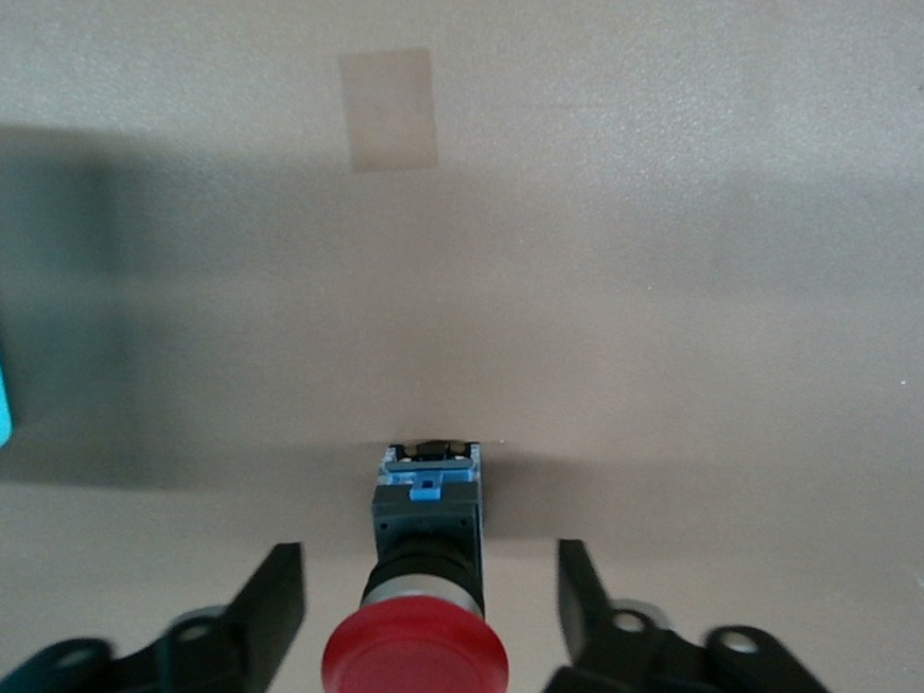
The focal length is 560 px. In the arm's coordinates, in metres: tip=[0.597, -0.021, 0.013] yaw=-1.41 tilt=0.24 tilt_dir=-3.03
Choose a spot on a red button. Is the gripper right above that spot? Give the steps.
Red button: at (416, 657)
Where the gripper would land: (436, 514)
Offset right in the picture ≈ 0.001 m
Offset up in the picture ≈ 0.021 m, ignoring height (the point only appears below the landing spot because of the viewpoint)
Picture right, in the arm's axes = (cos(yaw), sin(yaw)) = (cos(-1.41), sin(-1.41)) = (0.160, -0.987)
Picture up, in the arm's axes = (-sin(yaw), cos(yaw)) = (0.987, 0.160)
Move = offset right × picture right + offset up × picture up = 0.001 × (0.160, -0.987) + 0.021 × (0.987, 0.160) = (0.021, 0.002) m
Goal = tip + move = (0.597, -0.021) + (0.021, 0.002) = (0.618, -0.019) m
Distance to move = √(0.021² + 0.002²) = 0.021 m
Lined up (within 0.02 m)? 0.021 ≥ 0.02, so no
